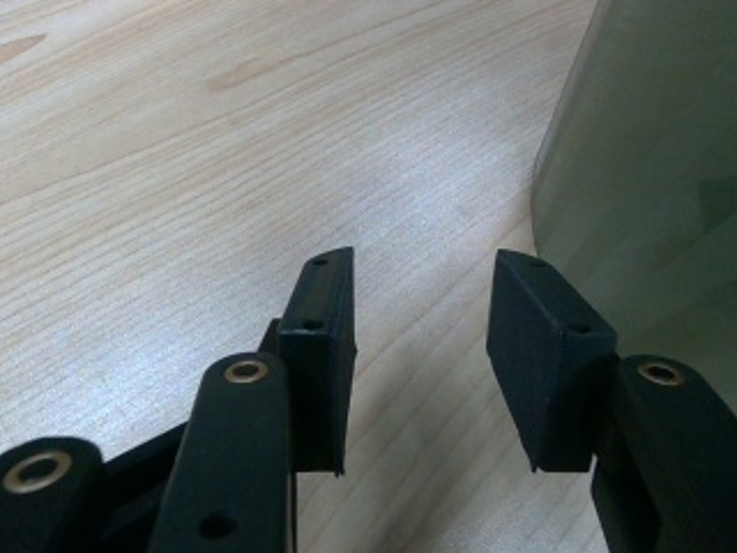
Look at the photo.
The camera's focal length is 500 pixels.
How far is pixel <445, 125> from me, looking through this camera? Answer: 0.167 metres
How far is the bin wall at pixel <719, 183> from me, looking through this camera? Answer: 0.067 metres
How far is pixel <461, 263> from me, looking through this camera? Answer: 0.146 metres
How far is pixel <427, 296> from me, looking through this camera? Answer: 0.141 metres
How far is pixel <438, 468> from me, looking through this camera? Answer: 0.122 metres
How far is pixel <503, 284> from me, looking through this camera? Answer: 0.096 metres
